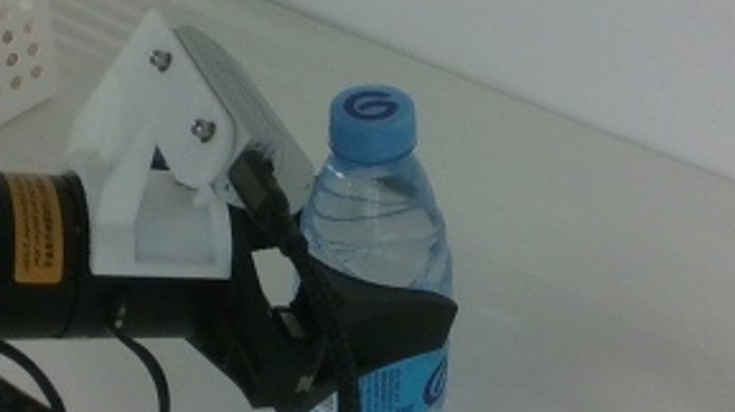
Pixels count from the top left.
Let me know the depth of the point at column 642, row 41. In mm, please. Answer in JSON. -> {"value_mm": 643}
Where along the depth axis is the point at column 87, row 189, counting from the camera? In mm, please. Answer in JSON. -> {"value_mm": 367}
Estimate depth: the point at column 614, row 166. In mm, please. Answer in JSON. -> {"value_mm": 663}
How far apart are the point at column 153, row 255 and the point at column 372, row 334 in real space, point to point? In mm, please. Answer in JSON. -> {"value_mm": 81}
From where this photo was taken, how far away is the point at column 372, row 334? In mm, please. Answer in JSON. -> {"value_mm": 393}
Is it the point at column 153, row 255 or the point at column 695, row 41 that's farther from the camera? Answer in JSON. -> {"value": "point at column 695, row 41"}
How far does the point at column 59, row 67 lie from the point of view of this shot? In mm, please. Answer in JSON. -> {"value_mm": 736}
